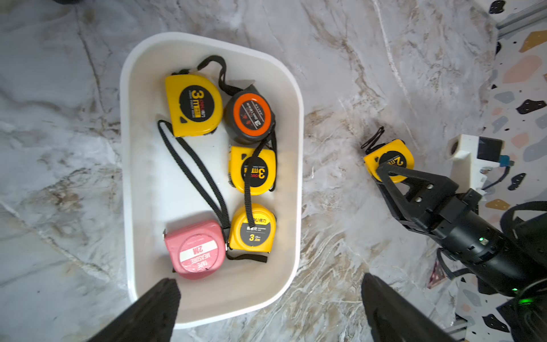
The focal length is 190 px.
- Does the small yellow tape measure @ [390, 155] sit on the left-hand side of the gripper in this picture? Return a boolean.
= False
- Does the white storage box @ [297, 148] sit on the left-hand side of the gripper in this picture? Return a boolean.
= False
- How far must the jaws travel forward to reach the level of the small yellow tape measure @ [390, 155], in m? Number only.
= 0.210
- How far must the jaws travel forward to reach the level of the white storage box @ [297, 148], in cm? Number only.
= 14.1
